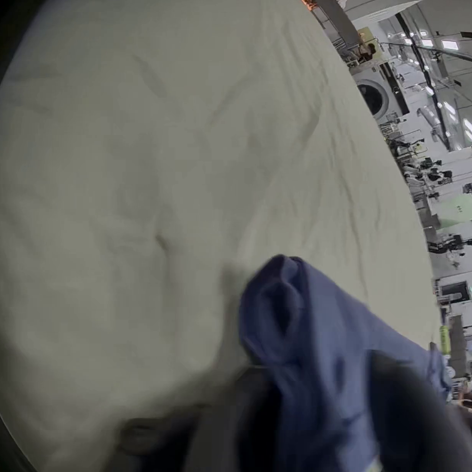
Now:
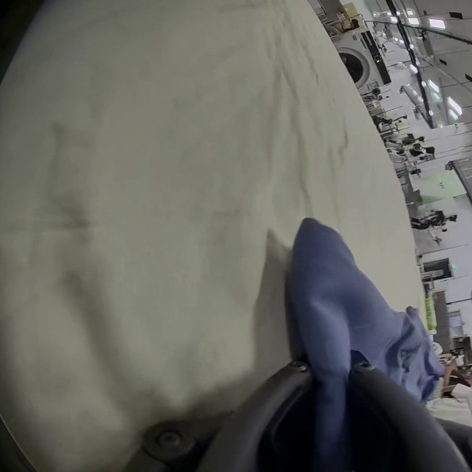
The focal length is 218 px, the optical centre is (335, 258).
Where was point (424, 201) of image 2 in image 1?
[442, 225]
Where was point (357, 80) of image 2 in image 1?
[376, 112]
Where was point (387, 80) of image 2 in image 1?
[405, 111]
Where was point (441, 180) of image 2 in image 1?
[459, 203]
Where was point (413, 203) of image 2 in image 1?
[430, 227]
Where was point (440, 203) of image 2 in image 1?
[458, 227]
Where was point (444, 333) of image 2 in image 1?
[459, 357]
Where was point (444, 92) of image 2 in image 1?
[460, 113]
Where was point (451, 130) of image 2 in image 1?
[468, 152]
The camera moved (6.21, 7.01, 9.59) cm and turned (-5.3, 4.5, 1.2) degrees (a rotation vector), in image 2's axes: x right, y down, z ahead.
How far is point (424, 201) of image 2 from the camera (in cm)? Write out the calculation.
In image 1: (442, 225)
Lens distortion: too large to triangulate
Depth by eye ≈ 531.1 cm
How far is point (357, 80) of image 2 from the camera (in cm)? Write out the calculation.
In image 1: (376, 112)
Lens distortion: too large to triangulate
Depth by eye ≈ 159.0 cm
